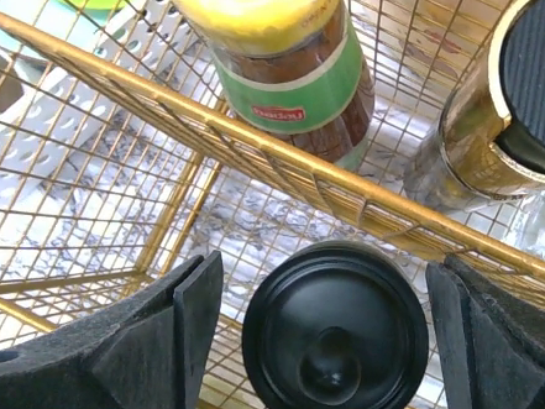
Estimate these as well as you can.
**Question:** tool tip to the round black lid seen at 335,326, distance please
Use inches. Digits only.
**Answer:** 0.8

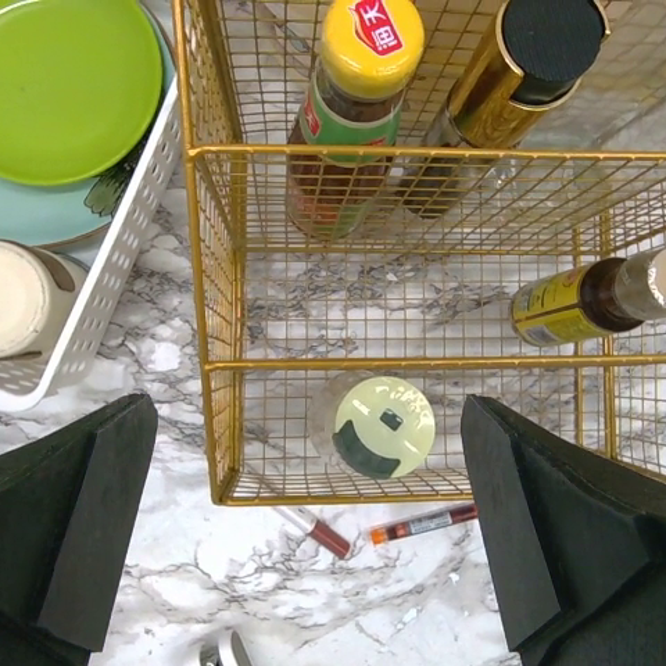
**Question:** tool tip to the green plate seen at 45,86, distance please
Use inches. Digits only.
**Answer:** 13.6

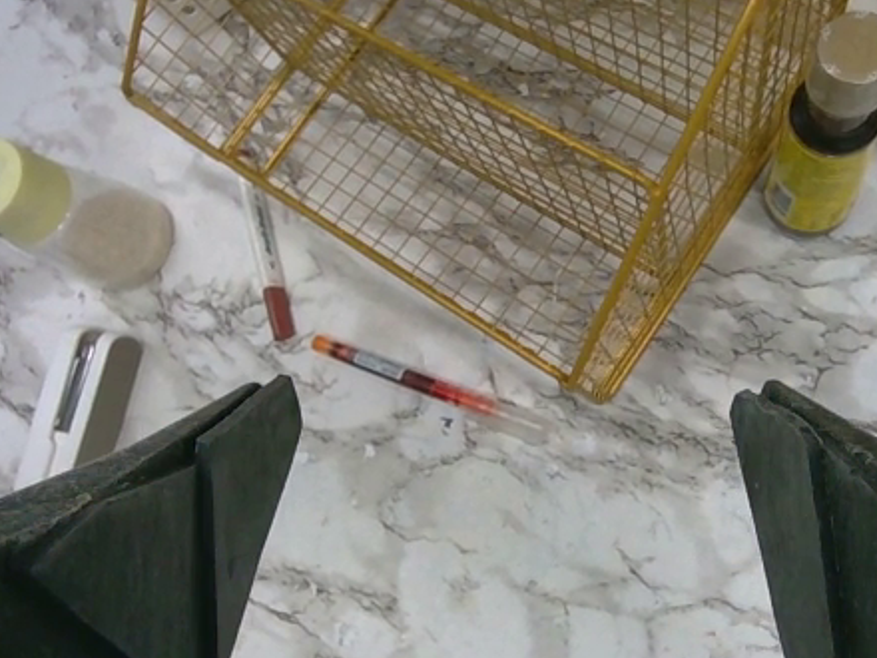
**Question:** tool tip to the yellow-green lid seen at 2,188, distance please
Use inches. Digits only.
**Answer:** 14.0

